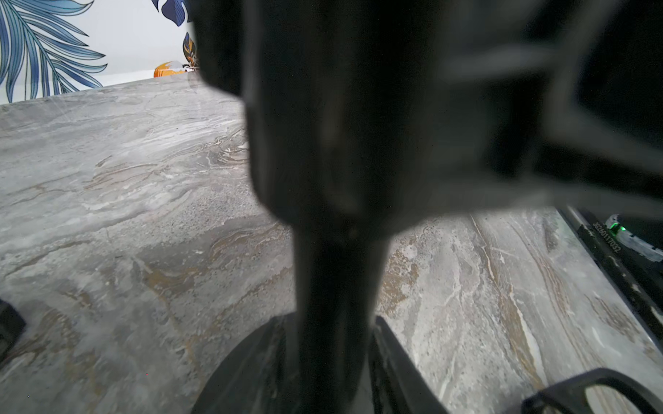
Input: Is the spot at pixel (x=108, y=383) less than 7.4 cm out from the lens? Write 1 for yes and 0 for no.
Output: 0
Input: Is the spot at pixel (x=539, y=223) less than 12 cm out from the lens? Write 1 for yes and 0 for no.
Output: 0
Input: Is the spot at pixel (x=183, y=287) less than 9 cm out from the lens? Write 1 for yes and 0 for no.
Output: 0
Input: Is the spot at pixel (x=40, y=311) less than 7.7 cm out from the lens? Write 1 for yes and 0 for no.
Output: 0
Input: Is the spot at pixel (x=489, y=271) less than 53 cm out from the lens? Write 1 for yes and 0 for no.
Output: 1
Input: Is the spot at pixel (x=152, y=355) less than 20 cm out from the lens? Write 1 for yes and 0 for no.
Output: 1
